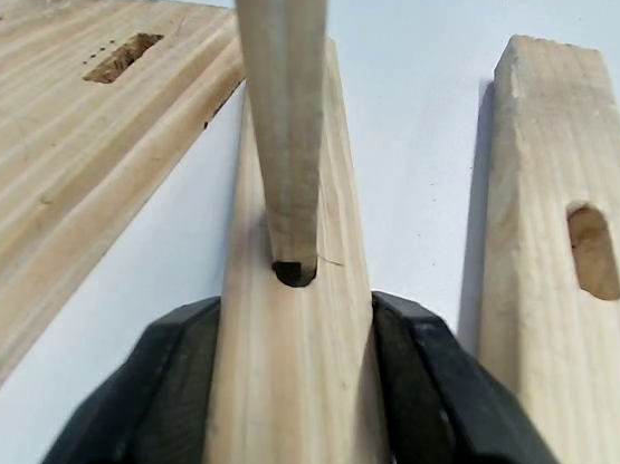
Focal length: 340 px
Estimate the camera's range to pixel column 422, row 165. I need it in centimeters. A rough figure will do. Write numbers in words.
fifteen centimetres
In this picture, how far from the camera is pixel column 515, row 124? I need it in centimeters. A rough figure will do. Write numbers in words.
fourteen centimetres
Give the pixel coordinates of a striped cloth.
no striped cloth in view
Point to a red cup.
no red cup in view
